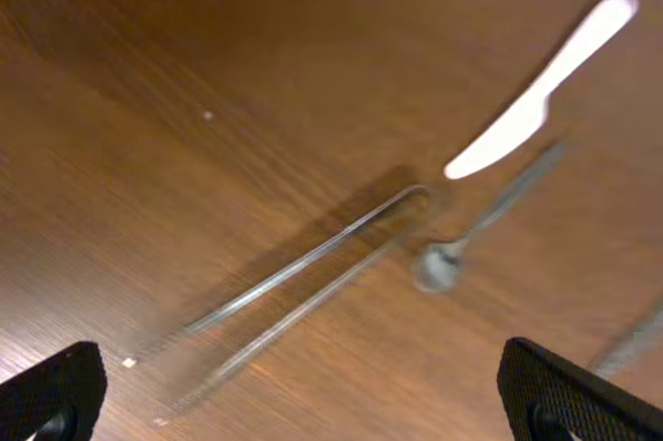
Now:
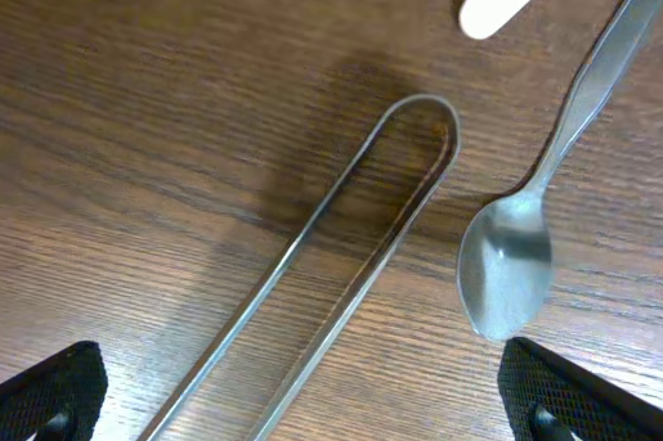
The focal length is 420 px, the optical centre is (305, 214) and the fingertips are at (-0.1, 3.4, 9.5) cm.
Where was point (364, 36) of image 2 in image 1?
[410, 160]
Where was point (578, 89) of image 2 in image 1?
[486, 212]
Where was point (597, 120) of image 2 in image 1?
[491, 227]
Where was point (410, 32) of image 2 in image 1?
[427, 166]
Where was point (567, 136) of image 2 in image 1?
[477, 229]
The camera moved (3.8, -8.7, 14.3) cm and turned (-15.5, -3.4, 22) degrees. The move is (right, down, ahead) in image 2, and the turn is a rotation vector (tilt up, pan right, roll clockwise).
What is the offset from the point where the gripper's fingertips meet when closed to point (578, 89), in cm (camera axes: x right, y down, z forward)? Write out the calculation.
Same point in image 1: (486, 212)
Lens distortion: small
Without the rotation = (486, 212) rotated by (15.5, 3.4, -22) degrees = (490, 16)
Shift in x = 490 - 578 = -88 px
Pixels from centre = 490 - 305 = 185 px
Depth = (focal length * move right - pixels from centre * move ahead) / shift = (420 * 3.8 - 185 * 14.3) / (-88) = (1596 - 2645.5) / (-88) = -1049.5 / (-88) = 11.9 cm
Right of the camera = (x - centre x) * depth / focal length = (578 - 305) * 11.9 / 420 = 7.7 cm
Down from the camera = (y - centre y) * depth / focal length = (89 - 214) * 11.9 / 420 = -3.5 cm
From the fingertips = (right, down, depth) - fingertips = (7.7, -3.5, 11.9) - (-0.1, 3.4, 9.5) = (7.8, -6.9, 2.4) cm
Between the fingers? no
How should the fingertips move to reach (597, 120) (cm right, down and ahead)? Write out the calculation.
Same point in image 1: (491, 227)
Lens distortion: small
Without the rotation = (491, 227) rotated by (15.5, 3.4, -22) degrees = (500, 30)
Shift in x = 500 - 597 = -97 px
Pixels from centre = 500 - 305 = 195 px
Depth = (focal length * move right - pixels from centre * move ahead) / shift = (420 * 3.8 - 195 * 14.3) / (-97) = (1596 - 2788.5) / (-97) = -1192.5 / (-97) = 12.3 cm
Right of the camera ≈ 8.7 cm
Down from the camera ≈ -2.8 cm
From the fingertips = (right, down, depth) - fingertips = (8.7, -2.8, 12.3) - (-0.1, 3.4, 9.5) = (8.8, -6.2, 2.8) cm
Between the fingers? no
